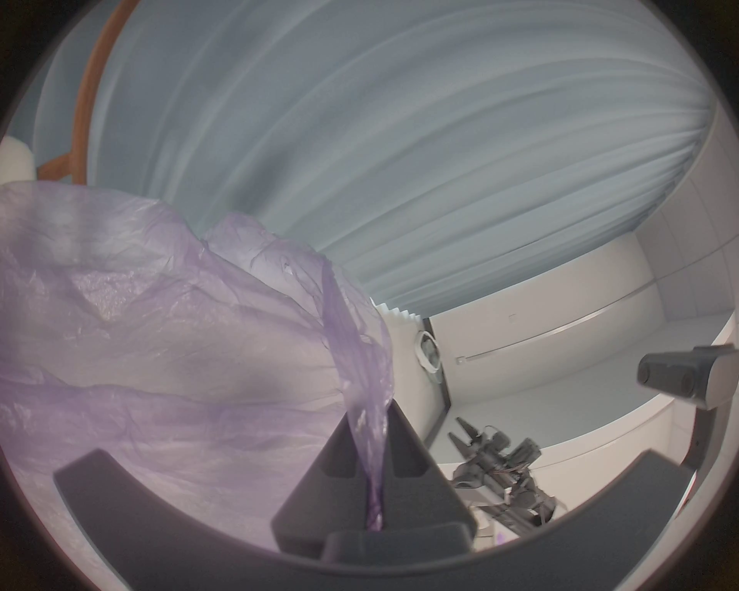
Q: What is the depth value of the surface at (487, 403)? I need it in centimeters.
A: 174.0 centimeters.
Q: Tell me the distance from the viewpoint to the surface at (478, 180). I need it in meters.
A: 0.478 meters.
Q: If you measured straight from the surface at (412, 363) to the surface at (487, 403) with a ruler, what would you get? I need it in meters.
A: 1.046 meters.
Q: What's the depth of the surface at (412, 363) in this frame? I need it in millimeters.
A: 1599 millimeters.
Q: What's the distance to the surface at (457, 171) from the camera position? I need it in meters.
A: 0.388 meters.
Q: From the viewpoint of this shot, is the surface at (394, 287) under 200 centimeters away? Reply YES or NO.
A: YES.
